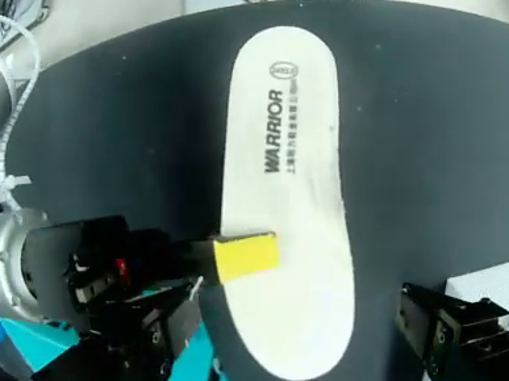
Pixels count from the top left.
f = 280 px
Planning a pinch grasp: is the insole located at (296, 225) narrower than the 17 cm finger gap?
yes
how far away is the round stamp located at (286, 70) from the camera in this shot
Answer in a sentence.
Looking through the camera, the round stamp located at (286, 70) is about 15.9 cm away.
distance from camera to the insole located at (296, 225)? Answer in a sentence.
In this image, the depth of the insole located at (296, 225) is roughly 16.7 cm.
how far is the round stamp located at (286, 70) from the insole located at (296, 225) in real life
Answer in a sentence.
The 3D distance between the insole located at (296, 225) and the round stamp located at (286, 70) comes to 9.5 cm.
